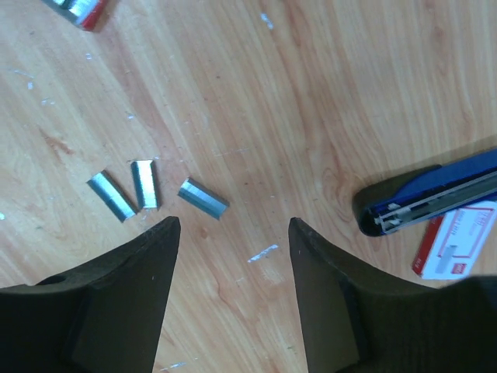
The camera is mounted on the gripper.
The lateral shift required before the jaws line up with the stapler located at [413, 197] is 111 mm to the right.
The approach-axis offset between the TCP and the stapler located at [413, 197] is 34 mm.
